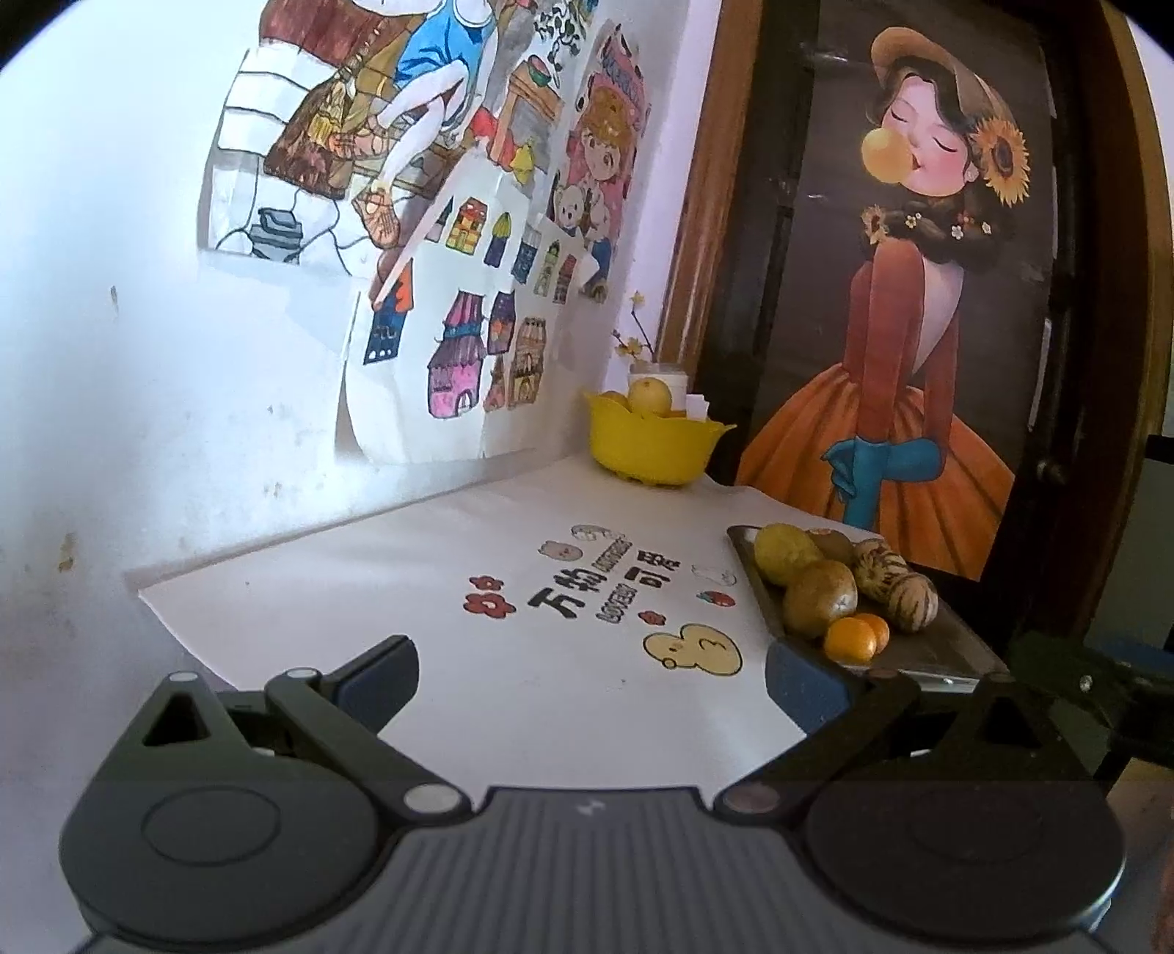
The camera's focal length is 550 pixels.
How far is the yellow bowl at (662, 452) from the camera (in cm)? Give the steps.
Physical size ~ 16.1 cm
Edges: (591, 432), (709, 459)
Size in pixels = sqrt((709 - 591)**2 + (459 - 432)**2) = 121 px
Depth = focal length * physical size / size in pixels = 550 * 16.1 / 121 = 73.2 cm
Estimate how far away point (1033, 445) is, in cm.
84.3
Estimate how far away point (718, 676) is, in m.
0.285
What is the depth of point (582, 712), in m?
0.231
